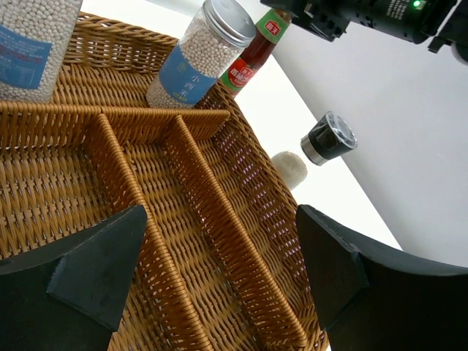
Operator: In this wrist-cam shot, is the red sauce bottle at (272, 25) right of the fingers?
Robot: Yes
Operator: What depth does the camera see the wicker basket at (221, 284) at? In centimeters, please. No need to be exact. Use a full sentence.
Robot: The distance between the lens and the wicker basket at (221, 284) is 29cm.
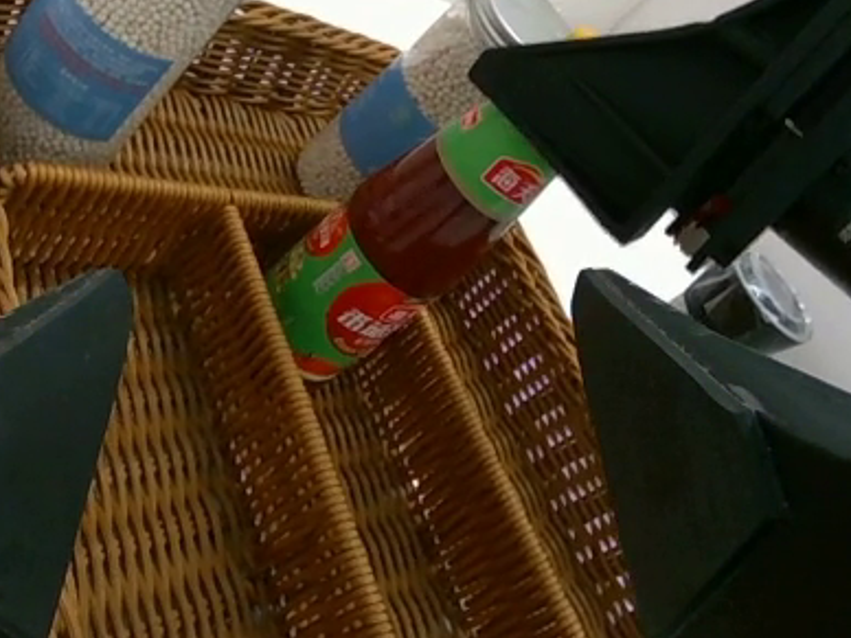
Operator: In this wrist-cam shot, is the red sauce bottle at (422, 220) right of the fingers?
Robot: Yes
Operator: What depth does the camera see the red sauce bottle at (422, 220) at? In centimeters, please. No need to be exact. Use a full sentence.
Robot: The distance between the lens and the red sauce bottle at (422, 220) is 30cm.
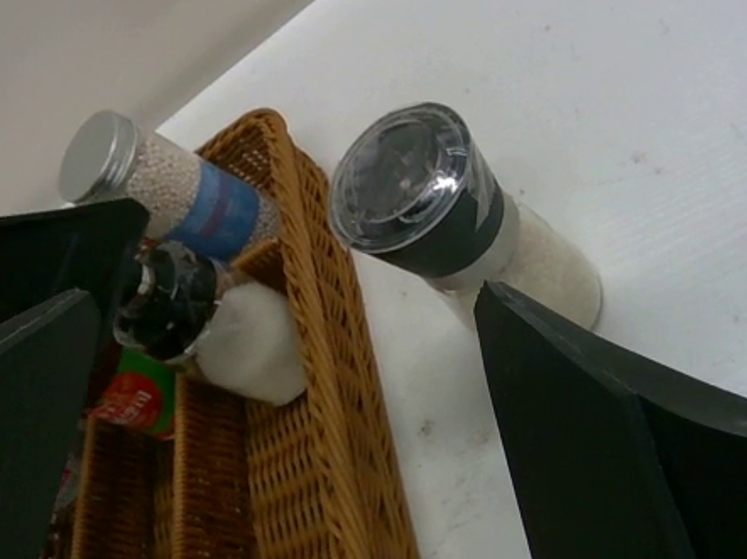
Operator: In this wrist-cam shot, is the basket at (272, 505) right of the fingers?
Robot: No
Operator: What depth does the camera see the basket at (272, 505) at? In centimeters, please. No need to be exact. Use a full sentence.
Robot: The distance between the lens and the basket at (272, 505) is 36cm.
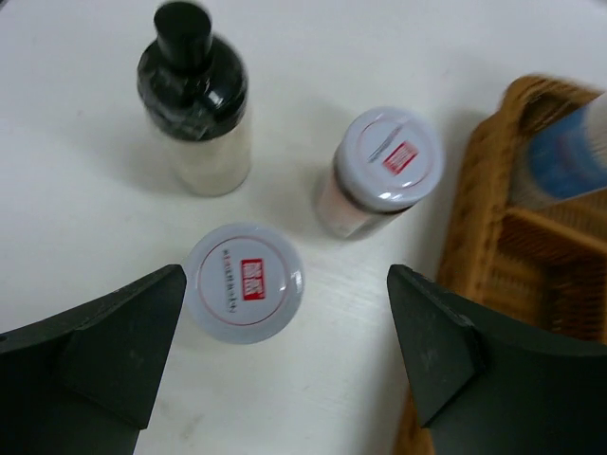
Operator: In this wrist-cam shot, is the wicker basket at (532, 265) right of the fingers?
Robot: Yes
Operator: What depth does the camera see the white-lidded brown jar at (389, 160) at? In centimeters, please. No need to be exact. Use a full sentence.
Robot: The distance between the lens and the white-lidded brown jar at (389, 160) is 21cm.
